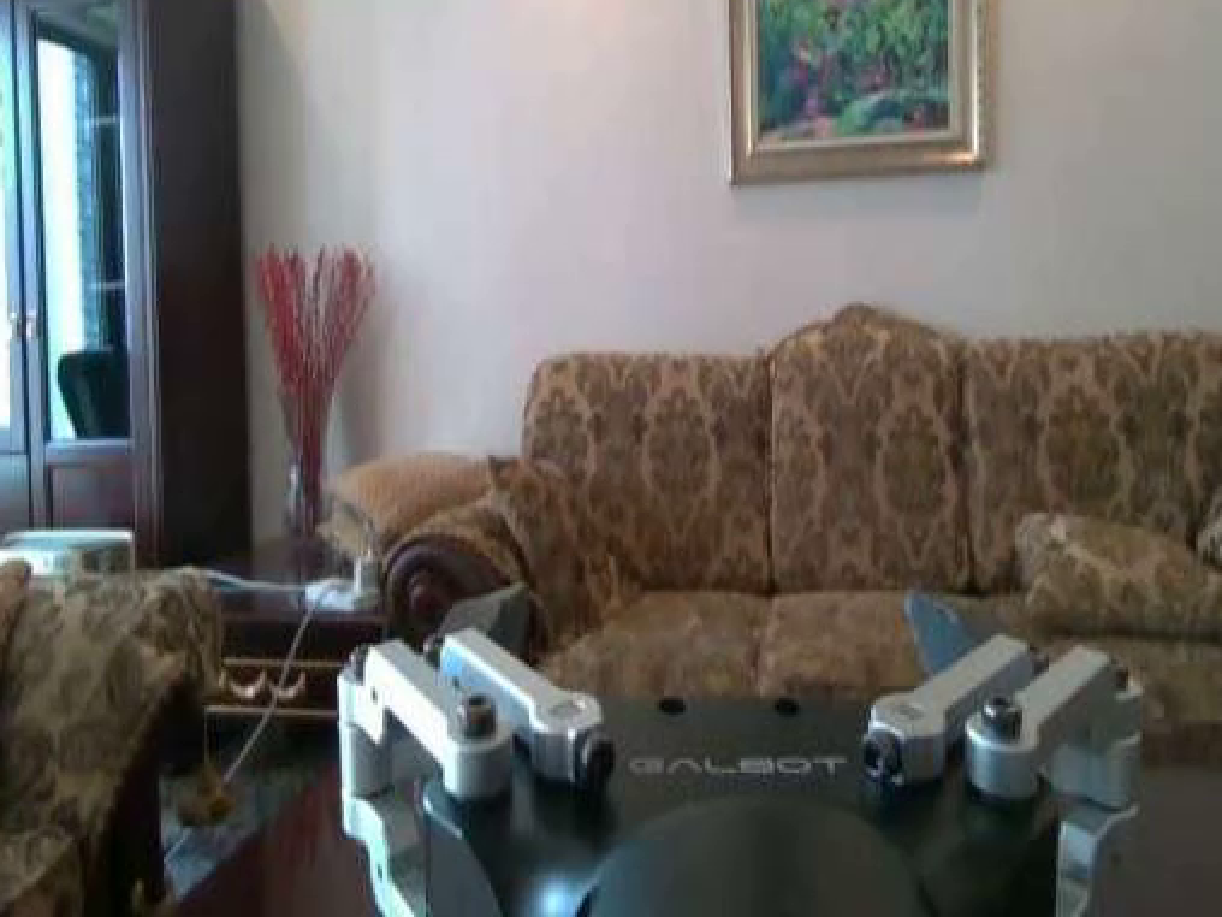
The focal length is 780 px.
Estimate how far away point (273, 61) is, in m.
2.777
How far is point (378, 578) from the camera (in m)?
1.890
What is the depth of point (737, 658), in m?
1.673
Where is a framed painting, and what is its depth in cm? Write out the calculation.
Pixel: (857, 34)
Endpoints: (730, 46), (984, 29)
Apparent span = sqrt((984 - 730)**2 + (46 - 29)**2) = 255 px
Real span ~ 77.8 cm
Distance = focal length * real span / apparent span = 780 * 77.8 / 255 = 238.0 cm
